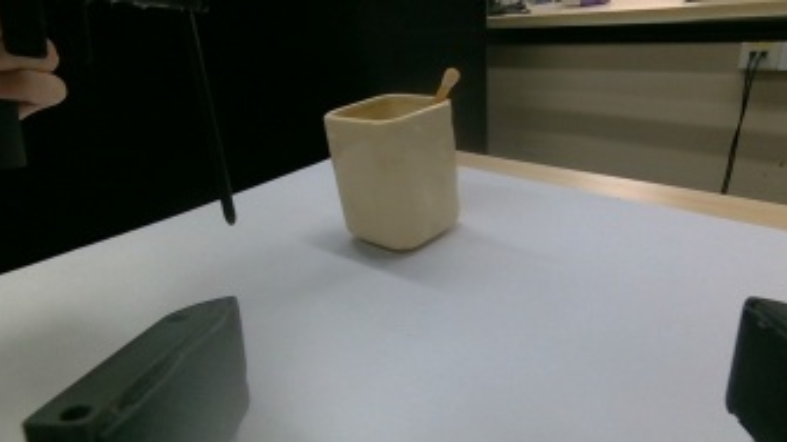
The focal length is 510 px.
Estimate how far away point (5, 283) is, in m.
0.465
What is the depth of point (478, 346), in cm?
31.1
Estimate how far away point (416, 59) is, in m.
1.182
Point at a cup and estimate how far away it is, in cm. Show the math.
Pixel: (398, 172)
Edge pixels: (336, 180), (454, 165)
Apparent span = √((454 − 336)² + (180 − 165)²) = 119 px
Real span ≈ 9.8 cm
Depth = focal length × real span ÷ apparent span = 510 × 9.8 ÷ 119 = 42.0 cm
